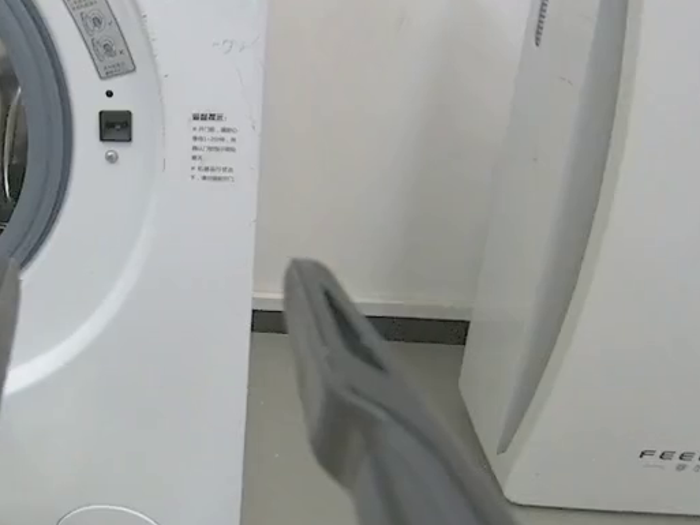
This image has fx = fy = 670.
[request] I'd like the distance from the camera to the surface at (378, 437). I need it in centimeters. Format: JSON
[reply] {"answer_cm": 8.4}
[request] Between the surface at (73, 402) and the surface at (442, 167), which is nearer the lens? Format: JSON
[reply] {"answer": "surface at (73, 402)"}
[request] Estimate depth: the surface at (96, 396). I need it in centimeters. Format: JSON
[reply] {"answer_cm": 50.6}
